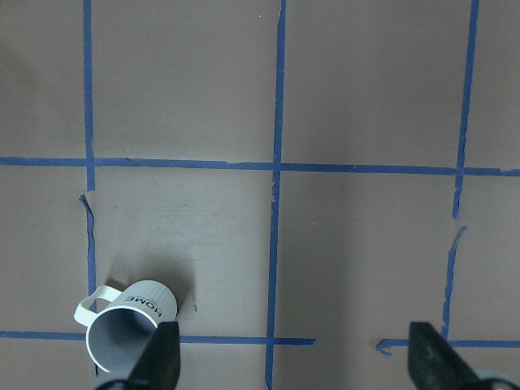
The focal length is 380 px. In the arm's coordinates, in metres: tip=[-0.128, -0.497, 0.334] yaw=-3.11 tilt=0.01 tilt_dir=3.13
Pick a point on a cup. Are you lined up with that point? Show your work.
Cup: pixel (119, 331)
Spot straight below the gripper: (268, 212)
Error right in the picture ~ -0.191 m
Error up in the picture ~ -0.143 m
Picture right, in the arm's axes = (cos(yaw), sin(yaw)) = (cos(-3.11), sin(-3.11)) = (-1.000, -0.032)
Picture up, in the arm's axes = (-sin(yaw), cos(yaw)) = (0.032, -1.000)
Move = error right * picture right + error up * picture up = -0.191 * (-1.000, -0.032) + (-0.143) * (0.032, -1.000) = (0.186, 0.149) m
Goal = tip + move = (-0.128, -0.497) + (0.186, 0.149) = (0.058, -0.348) m
Distance to move = sqrt(0.186**2 + 0.149**2) = 0.238 m
Lined up (within 0.02 m)? 0.238 >= 0.02, so no
